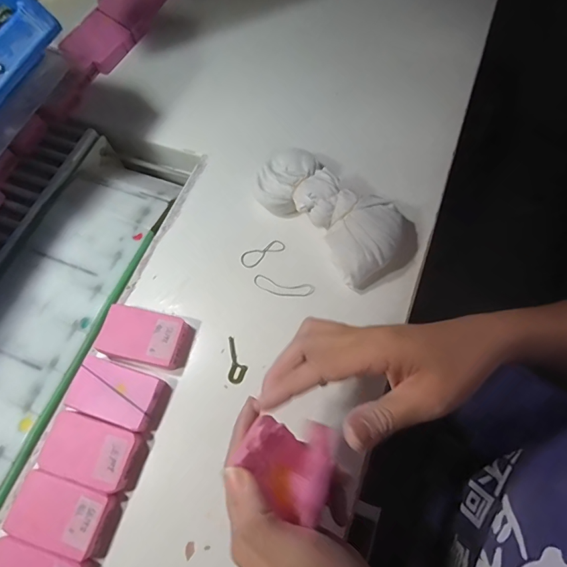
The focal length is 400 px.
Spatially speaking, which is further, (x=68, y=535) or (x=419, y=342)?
(x=68, y=535)

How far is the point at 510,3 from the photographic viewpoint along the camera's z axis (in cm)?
87.5

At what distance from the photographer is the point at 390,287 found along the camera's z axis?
1.225 ft

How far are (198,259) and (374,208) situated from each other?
6.89 inches

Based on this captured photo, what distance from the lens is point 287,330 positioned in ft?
1.192

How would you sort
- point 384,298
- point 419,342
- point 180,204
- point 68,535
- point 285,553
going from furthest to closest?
point 180,204 → point 384,298 → point 68,535 → point 419,342 → point 285,553

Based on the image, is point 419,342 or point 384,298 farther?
point 384,298

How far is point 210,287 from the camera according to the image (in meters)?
0.383

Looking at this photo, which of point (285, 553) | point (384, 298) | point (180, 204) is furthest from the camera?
point (180, 204)

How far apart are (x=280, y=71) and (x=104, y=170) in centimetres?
26.8

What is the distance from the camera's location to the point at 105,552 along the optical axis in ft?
1.000

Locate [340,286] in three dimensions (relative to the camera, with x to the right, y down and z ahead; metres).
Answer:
(0.054, 0.003, 0.378)

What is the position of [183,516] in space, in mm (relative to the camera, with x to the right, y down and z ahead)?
(-78, 181, 310)

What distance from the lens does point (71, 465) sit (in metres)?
0.312

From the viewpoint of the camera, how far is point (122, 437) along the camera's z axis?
31.8 cm

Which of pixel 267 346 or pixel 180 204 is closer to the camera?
pixel 267 346

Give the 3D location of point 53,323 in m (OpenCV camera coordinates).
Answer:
(-0.211, 0.036, 0.366)

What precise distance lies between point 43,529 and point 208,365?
6.59 inches

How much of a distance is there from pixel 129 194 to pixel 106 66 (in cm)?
19.8

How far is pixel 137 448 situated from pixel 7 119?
29.3 centimetres

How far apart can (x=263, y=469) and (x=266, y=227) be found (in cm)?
23.5

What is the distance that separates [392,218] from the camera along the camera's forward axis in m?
0.361

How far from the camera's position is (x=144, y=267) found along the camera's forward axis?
396mm
